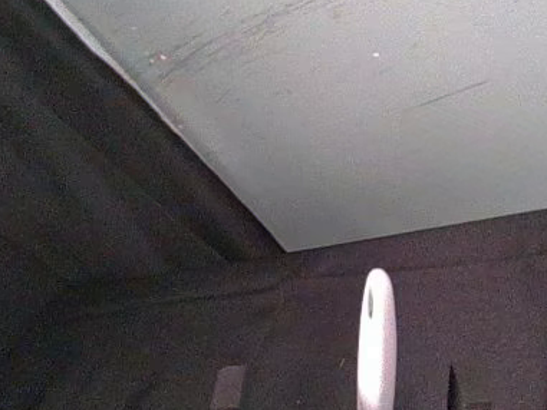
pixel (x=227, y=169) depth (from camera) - 103.2 cm
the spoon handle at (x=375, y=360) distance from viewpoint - 17.0 cm
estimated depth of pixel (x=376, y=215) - 94.8 cm
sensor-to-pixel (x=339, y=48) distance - 73.4 cm
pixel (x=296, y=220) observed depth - 105.5 cm
